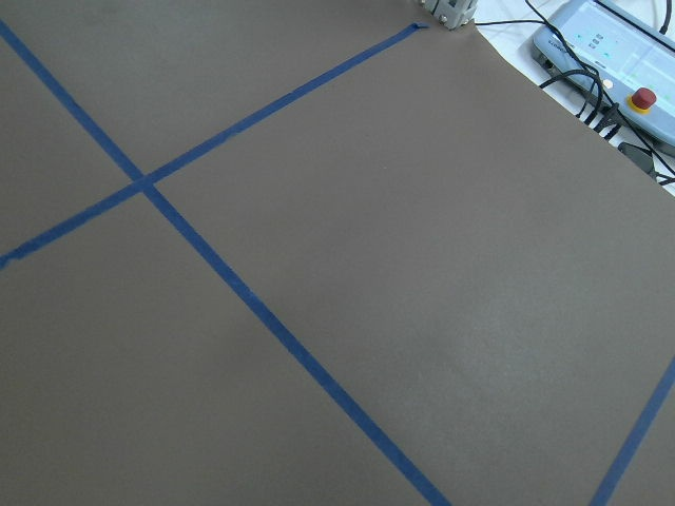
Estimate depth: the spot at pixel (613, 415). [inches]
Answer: ~14.4 in.
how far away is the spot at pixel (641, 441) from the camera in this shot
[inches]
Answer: ~14.3 in.
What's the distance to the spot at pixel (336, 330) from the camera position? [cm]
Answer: ~35.2 cm.
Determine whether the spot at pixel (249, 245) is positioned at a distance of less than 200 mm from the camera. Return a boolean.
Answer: False
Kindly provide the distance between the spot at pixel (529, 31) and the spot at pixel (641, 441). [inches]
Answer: ~24.4 in.
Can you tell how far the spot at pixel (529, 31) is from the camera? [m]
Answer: ~0.748 m.
